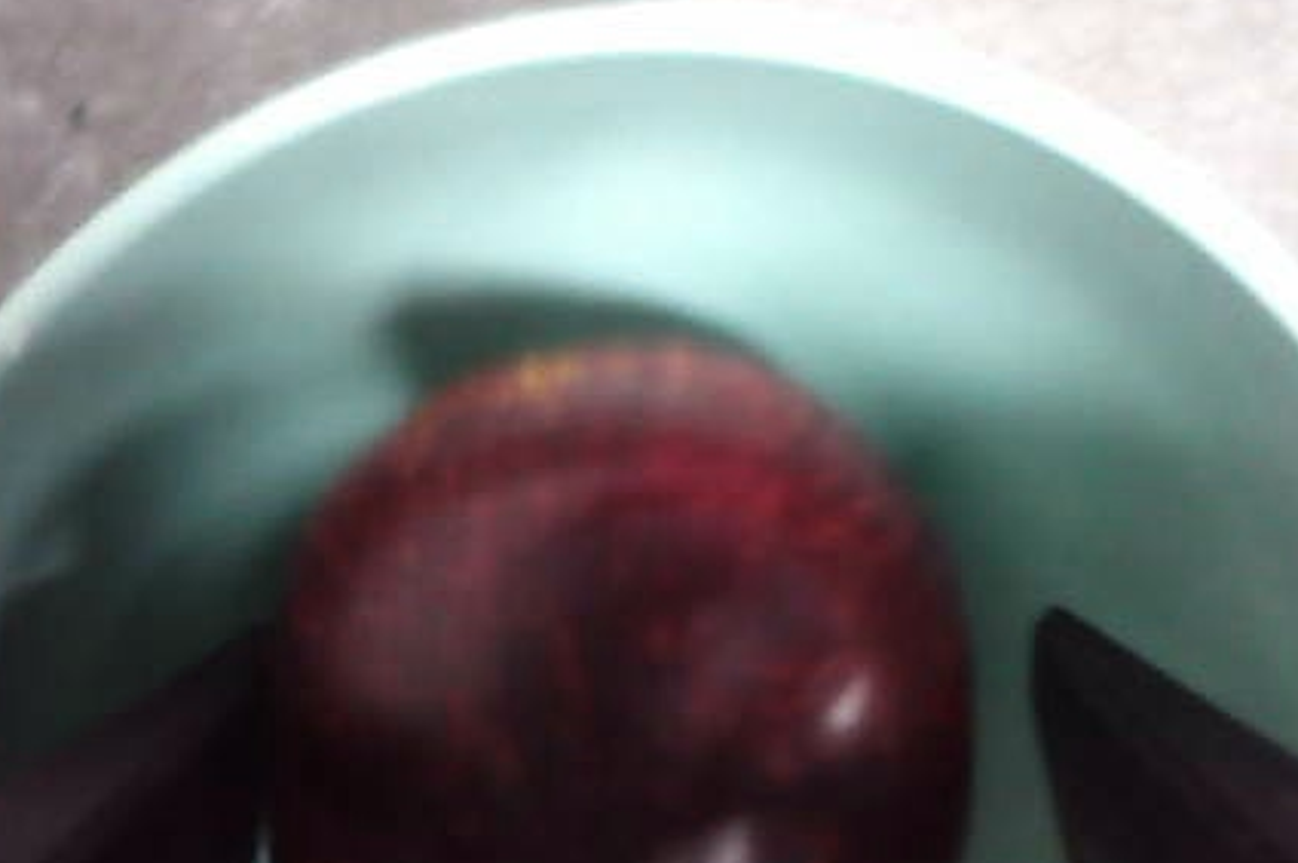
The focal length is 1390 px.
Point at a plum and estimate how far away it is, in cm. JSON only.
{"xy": [619, 699], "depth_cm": 9.3}
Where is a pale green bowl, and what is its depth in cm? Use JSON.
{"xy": [1256, 384], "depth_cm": 10.9}
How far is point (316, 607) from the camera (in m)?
0.106
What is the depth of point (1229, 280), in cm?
10.3
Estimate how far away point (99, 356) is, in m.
0.107
